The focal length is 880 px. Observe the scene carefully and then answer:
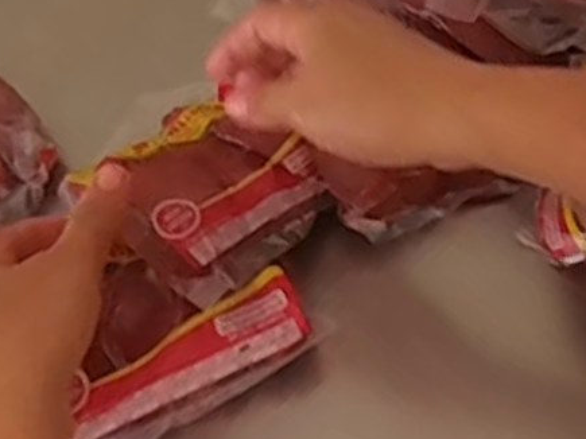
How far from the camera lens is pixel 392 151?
0.33 metres

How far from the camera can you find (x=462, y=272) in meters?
0.55

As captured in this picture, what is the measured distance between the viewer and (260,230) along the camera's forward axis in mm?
453

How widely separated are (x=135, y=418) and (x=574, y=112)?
0.830ft

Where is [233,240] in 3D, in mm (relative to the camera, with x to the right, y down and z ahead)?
(-26, 9, 446)

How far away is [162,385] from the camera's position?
43.7 centimetres

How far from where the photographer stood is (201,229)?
0.44 metres

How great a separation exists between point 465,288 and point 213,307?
18.5cm

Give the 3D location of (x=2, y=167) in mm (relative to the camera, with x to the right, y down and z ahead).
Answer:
(-148, -29, 511)

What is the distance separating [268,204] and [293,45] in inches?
4.31

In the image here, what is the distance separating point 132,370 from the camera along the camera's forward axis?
1.448ft

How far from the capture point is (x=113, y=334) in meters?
0.46

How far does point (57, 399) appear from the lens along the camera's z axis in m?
0.34

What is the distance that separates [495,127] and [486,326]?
280 mm

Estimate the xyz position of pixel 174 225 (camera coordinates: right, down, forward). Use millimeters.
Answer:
(-53, 2, 444)

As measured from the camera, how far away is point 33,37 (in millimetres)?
806
